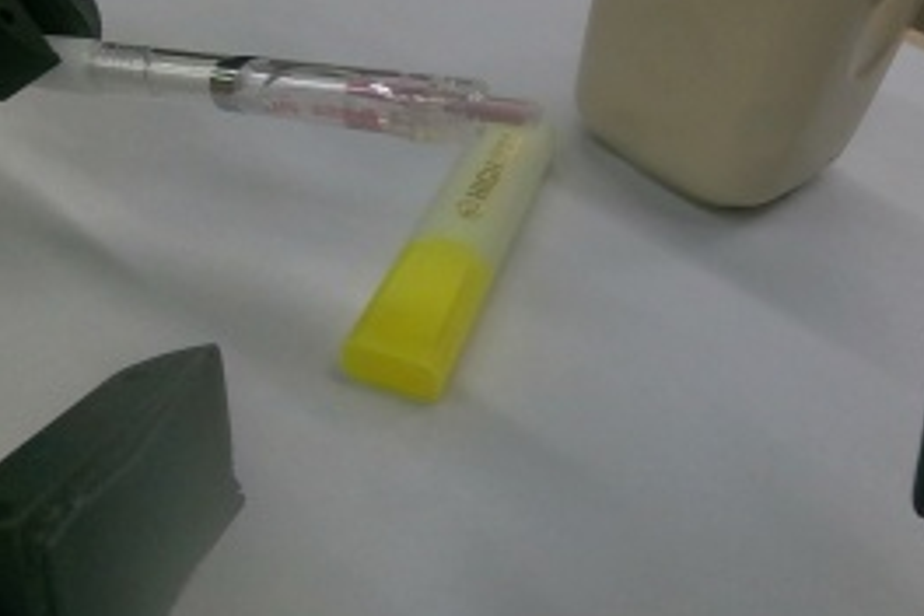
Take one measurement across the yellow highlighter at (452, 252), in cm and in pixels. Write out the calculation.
True span: about 2.2 cm
Edge pixels: (415, 234), (493, 273)
Span in the image = sqrt((493 - 415)^2 + (273 - 234)^2) = 87 px
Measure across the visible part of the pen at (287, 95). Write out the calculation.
True span: about 1.1 cm
Edge pixels: (285, 116), (291, 60)
Span in the image = sqrt((291 - 285)^2 + (116 - 60)^2) = 56 px
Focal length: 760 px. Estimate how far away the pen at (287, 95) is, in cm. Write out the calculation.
Depth = focal length * true span / span in the image = 760 * 1.1 / 56 = 14.9 cm
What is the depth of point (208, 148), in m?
0.231
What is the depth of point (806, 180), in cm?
25.2
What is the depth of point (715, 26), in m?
0.208
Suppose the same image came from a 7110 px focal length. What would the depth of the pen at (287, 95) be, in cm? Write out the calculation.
Depth = focal length * true span / span in the image = 7110 * 1.1 / 56 = 139.7 cm
